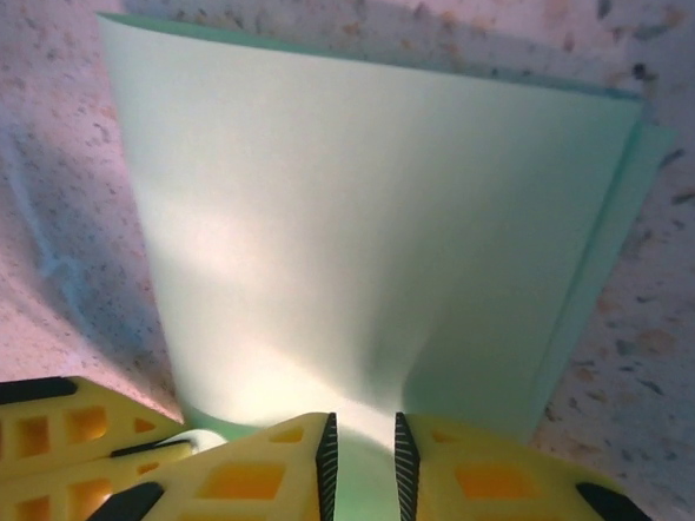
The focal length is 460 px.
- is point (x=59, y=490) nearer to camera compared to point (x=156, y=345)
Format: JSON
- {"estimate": true}
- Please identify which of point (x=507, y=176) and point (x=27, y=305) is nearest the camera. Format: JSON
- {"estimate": "point (x=507, y=176)"}
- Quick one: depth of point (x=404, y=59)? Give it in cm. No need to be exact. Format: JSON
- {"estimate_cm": 6}
